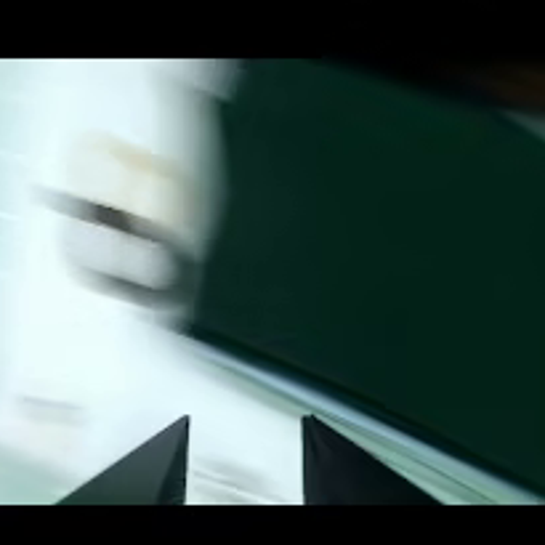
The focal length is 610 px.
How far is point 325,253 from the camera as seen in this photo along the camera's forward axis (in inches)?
14.92

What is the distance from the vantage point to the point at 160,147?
0.428 metres

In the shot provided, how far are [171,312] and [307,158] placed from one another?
5.55 inches

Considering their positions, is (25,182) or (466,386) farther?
(25,182)

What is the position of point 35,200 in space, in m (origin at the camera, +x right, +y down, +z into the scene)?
(-0.186, -0.057, 0.475)

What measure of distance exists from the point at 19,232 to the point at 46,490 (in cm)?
20.9

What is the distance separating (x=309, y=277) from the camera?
38.3cm

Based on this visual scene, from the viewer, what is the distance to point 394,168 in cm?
37.0

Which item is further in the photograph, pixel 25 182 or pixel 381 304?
pixel 25 182

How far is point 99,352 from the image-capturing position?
452 millimetres

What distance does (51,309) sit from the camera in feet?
1.551

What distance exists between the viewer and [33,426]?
1.480 ft

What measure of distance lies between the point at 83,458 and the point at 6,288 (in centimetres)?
15.7

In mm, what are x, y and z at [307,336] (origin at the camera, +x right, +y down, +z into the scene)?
(22, 41, 387)

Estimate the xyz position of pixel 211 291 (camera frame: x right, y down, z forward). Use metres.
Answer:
(-0.040, 0.012, 0.401)

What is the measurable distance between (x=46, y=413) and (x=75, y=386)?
0.103 ft

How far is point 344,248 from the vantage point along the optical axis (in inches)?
14.81

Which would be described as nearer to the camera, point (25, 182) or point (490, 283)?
point (490, 283)

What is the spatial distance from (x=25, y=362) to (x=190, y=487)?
171 millimetres

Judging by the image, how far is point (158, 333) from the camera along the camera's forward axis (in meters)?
0.438

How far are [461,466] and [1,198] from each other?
396 mm
